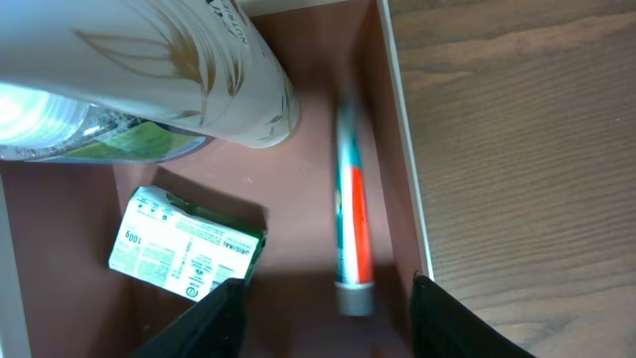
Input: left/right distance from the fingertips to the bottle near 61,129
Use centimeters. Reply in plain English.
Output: My estimate is 9.3 centimetres left.
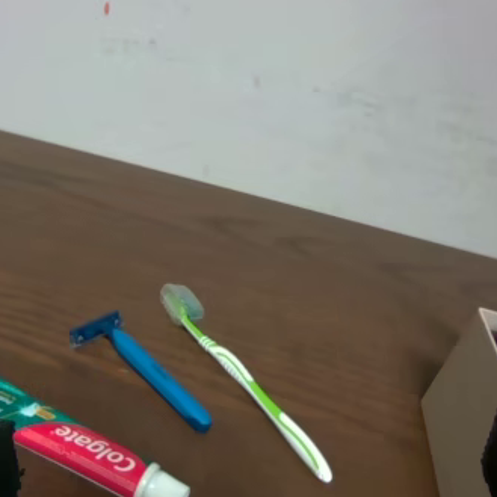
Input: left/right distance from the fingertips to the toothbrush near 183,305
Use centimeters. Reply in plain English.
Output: My estimate is 4.5 centimetres left.
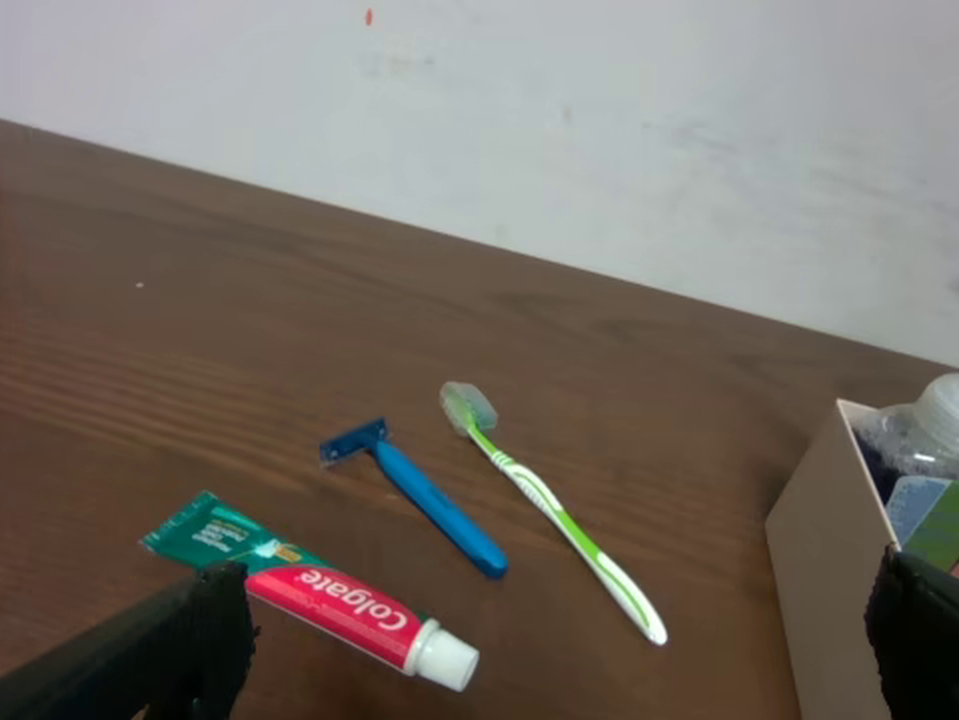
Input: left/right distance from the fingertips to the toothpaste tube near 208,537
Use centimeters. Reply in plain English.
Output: My estimate is 14.4 centimetres left.
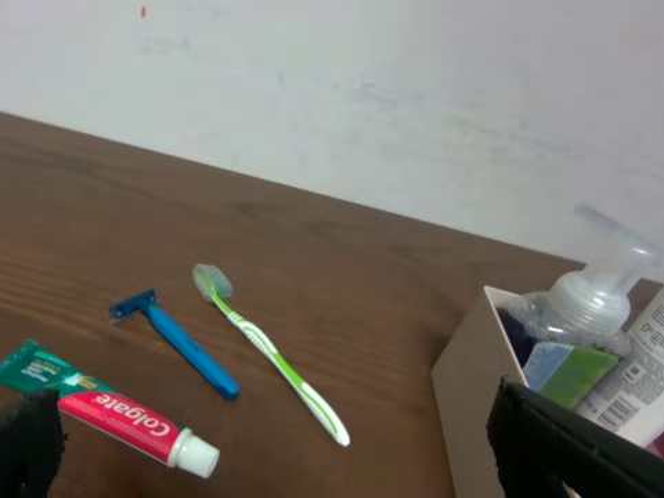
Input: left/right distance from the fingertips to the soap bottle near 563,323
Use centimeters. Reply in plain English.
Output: My estimate is 18.4 centimetres right.
